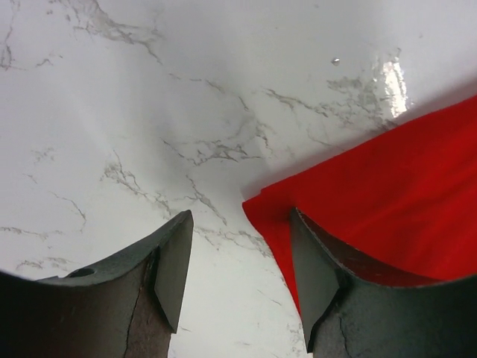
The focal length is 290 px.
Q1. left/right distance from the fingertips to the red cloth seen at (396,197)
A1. Right by 0.082 m

